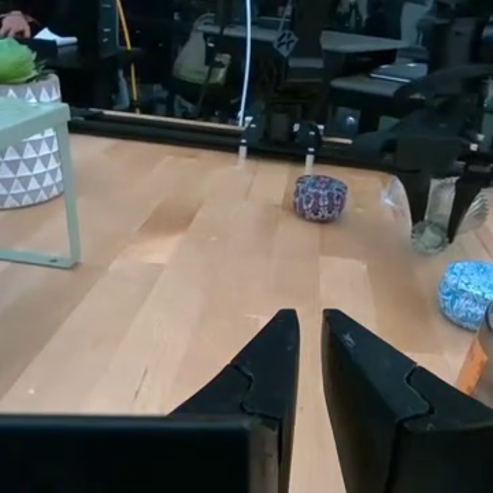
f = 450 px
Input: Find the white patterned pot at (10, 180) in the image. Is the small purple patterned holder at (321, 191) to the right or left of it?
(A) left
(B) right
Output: B
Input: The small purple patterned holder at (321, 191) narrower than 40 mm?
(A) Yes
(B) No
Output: B
